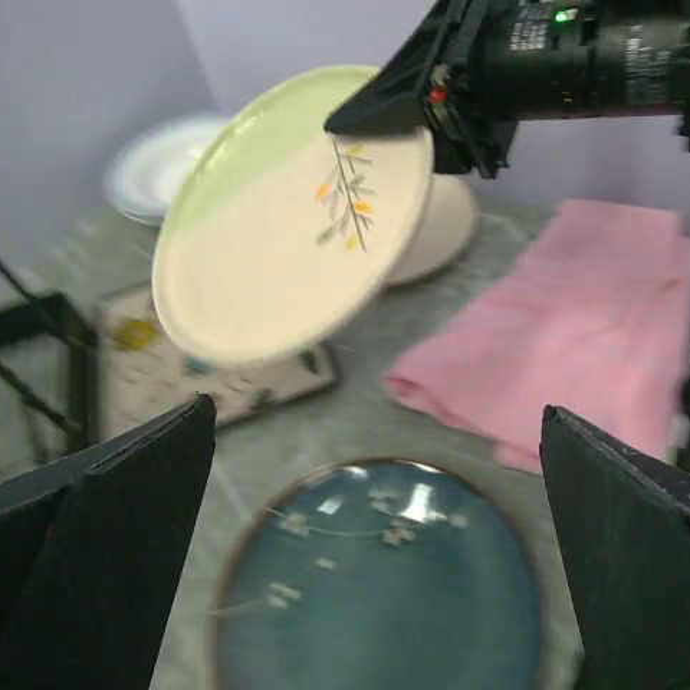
### In gripper-forward terms, how far away is the round teal plate seen at column 387, row 590 from the tips, in cm?
3.4 cm

